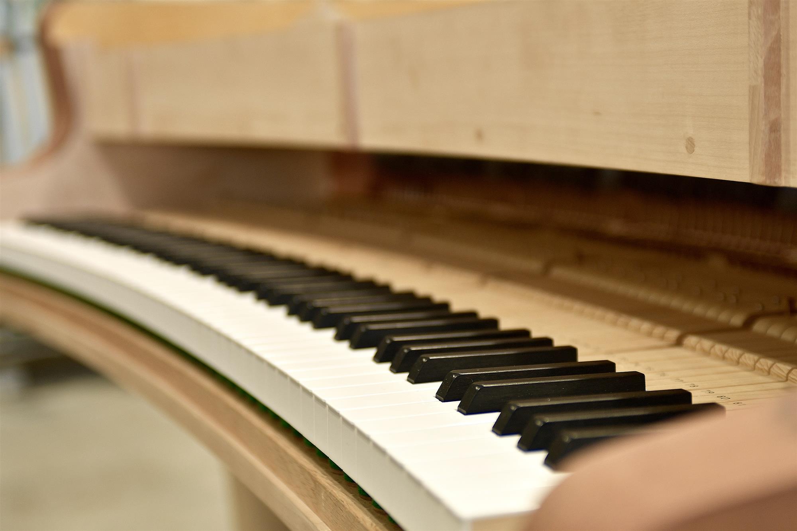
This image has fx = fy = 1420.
[request] depth of the row of black keys near 433,344
A: 151.4 centimeters
B: 53.3 centimeters
C: 89.8 centimeters
D: 255.2 centimeters
[reply] C
